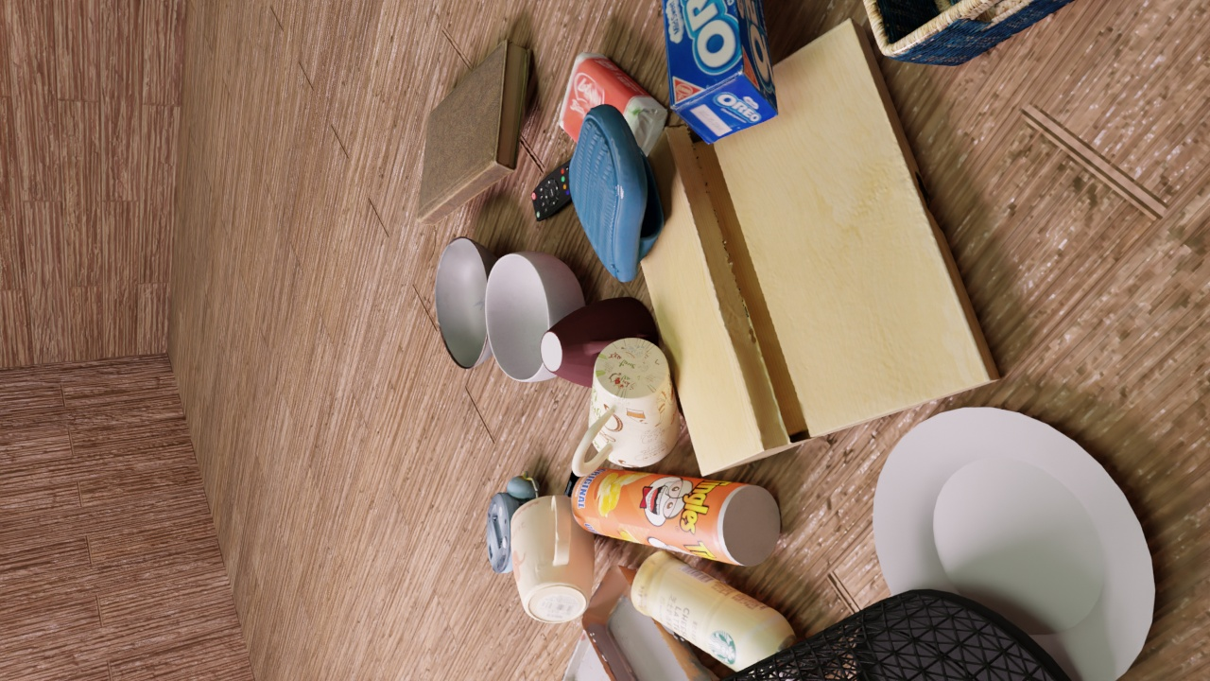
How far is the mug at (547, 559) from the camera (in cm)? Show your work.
Edge pixels: (553, 495), (552, 623)
Actual size ~ 12.6 cm
Size in the image = sqrt((553 - 552)**2 + (623 - 495)**2) = 128 px
Focal length ~ 870 px
Depth = focal length * actual size / size in the image = 870 * 12.6 / 128 = 85.6 cm
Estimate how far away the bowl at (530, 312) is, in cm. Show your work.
Edge pixels: (534, 252), (534, 382)
Actual size ~ 13.3 cm
Size in the image = 382 - 252 = 130 px
Depth = focal length * actual size / size in the image = 870 * 13.3 / 130 = 89.0 cm
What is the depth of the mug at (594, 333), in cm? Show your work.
Edge pixels: (548, 371), (646, 306)
Actual size ~ 10.6 cm
Size in the image = sqrt((646 - 548)**2 + (371 - 306)**2) = 118 px
Depth = focal length * actual size / size in the image = 870 * 10.6 / 118 = 78.2 cm
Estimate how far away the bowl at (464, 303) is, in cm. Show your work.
Edge pixels: (467, 237), (459, 367)
Actual size ~ 14.9 cm
Size in the image = sqrt((467 - 459)**2 + (367 - 237)**2) = 130 px
Depth = focal length * actual size / size in the image = 870 * 14.9 / 130 = 99.7 cm
